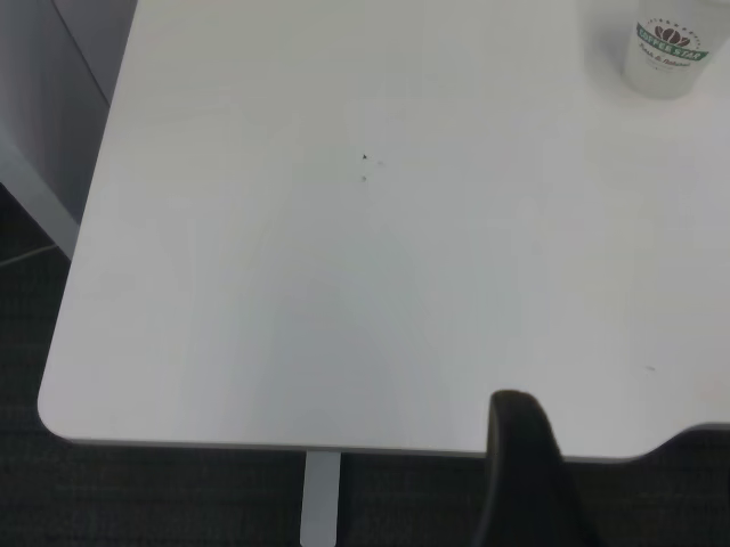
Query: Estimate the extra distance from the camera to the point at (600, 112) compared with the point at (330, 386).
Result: 10.0 cm
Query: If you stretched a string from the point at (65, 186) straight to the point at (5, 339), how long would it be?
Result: 108.1 cm
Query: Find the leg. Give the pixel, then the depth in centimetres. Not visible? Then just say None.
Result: (323, 497), 134.9 cm
